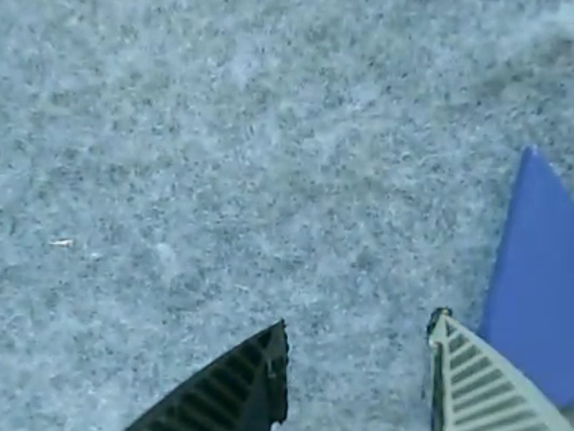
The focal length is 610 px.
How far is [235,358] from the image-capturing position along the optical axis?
0.374 ft

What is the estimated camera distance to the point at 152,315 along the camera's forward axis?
14.2cm

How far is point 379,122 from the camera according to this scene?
12.6 centimetres

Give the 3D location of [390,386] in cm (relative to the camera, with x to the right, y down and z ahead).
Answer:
(2.3, 3.8, 13.3)

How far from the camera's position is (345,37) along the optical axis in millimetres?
125

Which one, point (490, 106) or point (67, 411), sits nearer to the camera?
point (490, 106)

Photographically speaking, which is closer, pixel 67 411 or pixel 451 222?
pixel 451 222

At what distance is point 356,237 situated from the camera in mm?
130

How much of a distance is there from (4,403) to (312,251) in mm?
88

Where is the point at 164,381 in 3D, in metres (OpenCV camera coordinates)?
(-0.029, 0.039, 0.144)

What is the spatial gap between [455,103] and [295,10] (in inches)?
1.47

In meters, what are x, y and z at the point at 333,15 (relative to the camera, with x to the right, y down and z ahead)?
(0.009, -0.040, 0.125)

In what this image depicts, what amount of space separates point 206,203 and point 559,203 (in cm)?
7.2

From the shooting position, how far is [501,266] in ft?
0.383

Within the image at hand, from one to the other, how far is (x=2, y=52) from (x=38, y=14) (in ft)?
0.040

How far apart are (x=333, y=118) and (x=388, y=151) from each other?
0.044 ft

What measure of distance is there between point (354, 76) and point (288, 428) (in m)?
0.080

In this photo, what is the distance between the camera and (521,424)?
8.5 centimetres

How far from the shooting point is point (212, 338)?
0.140 meters

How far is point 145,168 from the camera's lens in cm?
13.8

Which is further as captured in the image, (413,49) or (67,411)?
(67,411)
